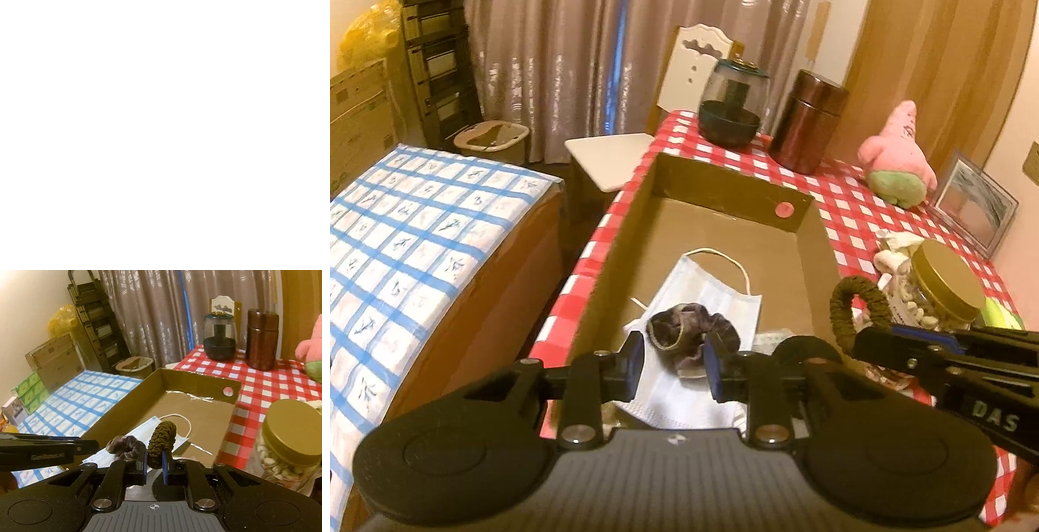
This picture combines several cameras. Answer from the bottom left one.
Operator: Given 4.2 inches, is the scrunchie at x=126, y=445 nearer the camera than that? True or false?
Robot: false
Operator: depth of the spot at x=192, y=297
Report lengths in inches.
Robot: 54.2 inches
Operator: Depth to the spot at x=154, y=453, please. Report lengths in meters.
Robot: 0.118 meters
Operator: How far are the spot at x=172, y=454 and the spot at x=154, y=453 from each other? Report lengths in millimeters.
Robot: 190 millimeters
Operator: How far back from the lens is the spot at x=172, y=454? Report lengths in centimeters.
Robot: 29.7 centimeters
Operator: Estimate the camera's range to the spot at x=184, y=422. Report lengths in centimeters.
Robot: 36.5 centimeters
